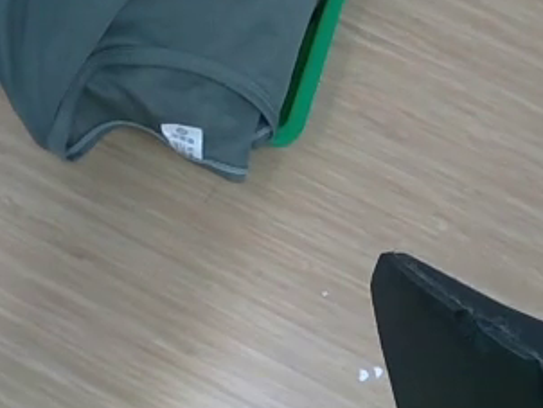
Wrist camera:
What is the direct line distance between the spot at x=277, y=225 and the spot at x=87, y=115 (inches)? About 6.0in.
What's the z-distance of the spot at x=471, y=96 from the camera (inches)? About 21.1in.
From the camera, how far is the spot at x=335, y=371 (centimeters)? About 48.8cm.
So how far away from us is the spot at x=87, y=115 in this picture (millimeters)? About 440mm.
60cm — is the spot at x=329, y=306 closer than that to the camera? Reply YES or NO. YES.
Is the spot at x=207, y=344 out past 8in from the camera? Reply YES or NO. YES.
